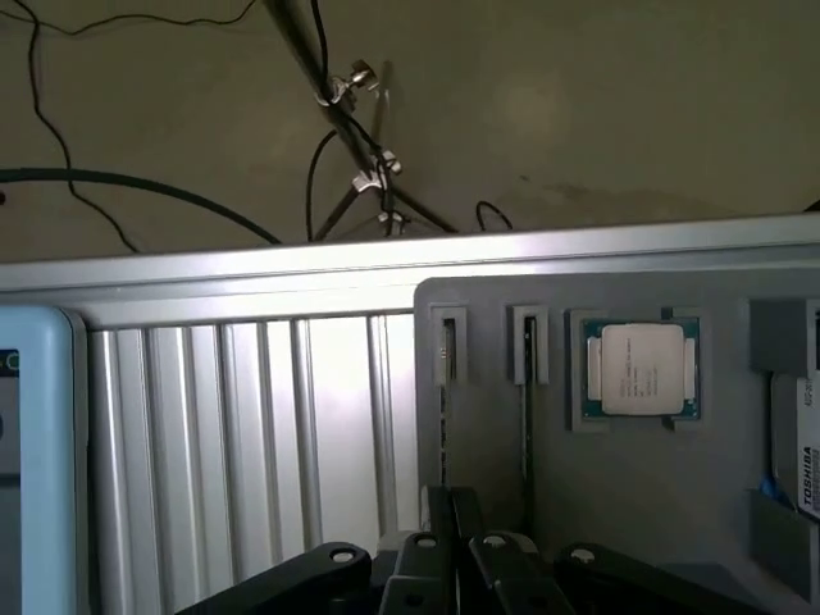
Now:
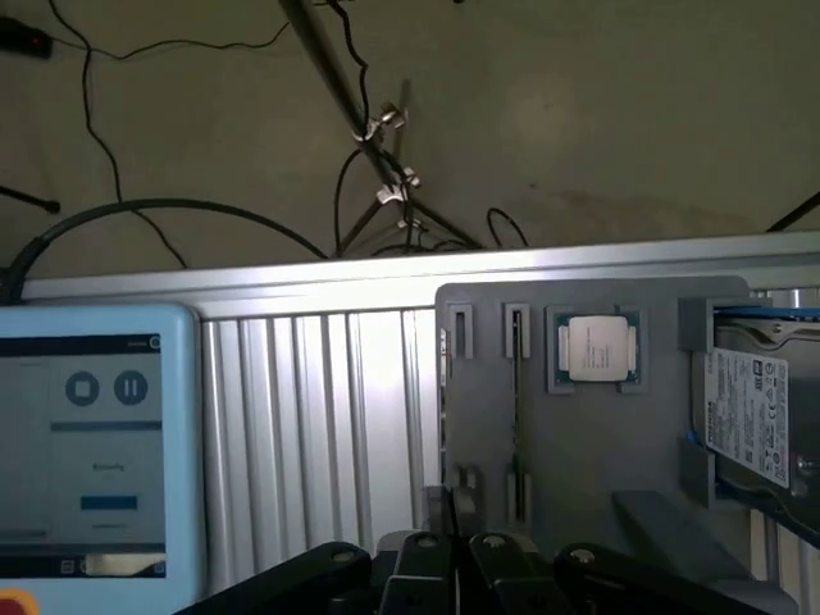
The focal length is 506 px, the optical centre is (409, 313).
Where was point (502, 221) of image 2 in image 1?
[493, 215]
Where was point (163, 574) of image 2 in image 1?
out of view
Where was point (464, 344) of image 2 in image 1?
[455, 362]
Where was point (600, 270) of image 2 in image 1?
[641, 261]
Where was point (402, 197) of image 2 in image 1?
[381, 185]
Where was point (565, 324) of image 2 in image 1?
[596, 336]
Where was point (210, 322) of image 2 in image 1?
[104, 331]
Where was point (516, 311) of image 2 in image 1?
[530, 318]
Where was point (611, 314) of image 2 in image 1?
[661, 321]
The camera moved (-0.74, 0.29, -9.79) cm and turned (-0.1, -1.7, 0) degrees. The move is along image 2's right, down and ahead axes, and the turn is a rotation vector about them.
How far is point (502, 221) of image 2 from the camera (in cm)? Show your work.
Match in image 1: (493, 215)
Lens distortion: small
With the camera's turn undone = (493, 215) rotated by (0.1, 1.7, 0) degrees = (509, 214)
Parallax in x = 509 - 502 = 7 px, too small to triangulate
Estimated depth ≈ 118.9 cm
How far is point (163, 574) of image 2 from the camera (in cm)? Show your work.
Match in image 1: out of view, so can't triangulate
Estimated depth ≈ 33.5 cm
